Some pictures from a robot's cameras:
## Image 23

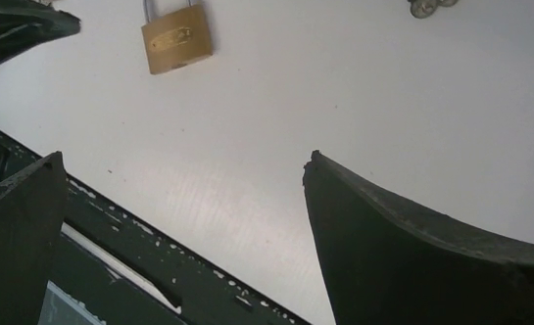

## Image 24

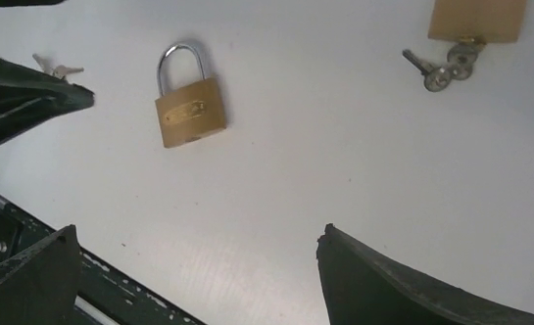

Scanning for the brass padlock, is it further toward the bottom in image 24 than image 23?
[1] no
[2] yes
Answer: 2
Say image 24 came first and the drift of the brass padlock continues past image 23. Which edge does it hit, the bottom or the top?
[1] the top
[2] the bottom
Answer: 1
